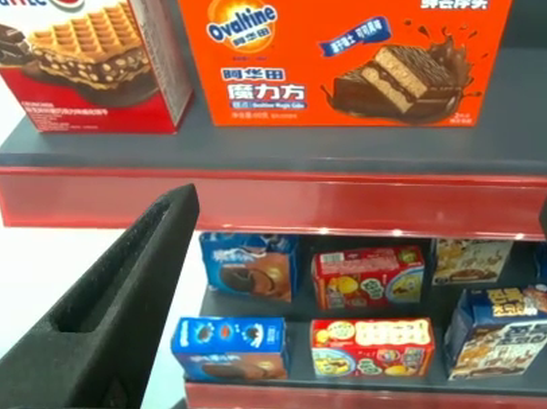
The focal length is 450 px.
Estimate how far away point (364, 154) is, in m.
0.269
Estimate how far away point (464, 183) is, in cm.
26.3
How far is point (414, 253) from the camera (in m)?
0.563
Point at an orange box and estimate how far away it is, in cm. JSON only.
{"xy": [348, 53], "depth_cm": 24.6}
